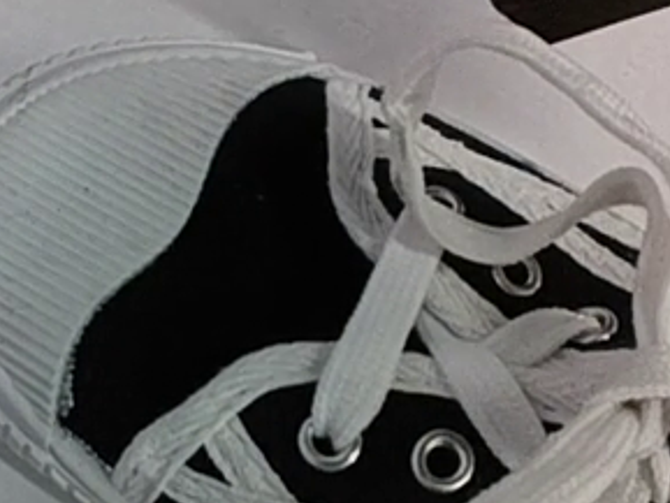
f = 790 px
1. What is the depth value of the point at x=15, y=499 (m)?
Approximately 0.14 m
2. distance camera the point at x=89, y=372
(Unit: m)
Approximately 0.11 m
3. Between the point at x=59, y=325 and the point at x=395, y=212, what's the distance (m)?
Approximately 0.05 m
